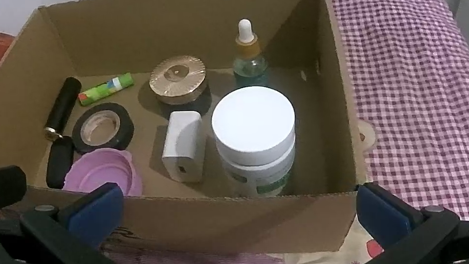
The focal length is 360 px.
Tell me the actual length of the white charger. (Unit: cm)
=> 6.0
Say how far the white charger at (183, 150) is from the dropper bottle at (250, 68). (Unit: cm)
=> 9.0
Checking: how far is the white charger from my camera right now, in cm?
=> 28.4
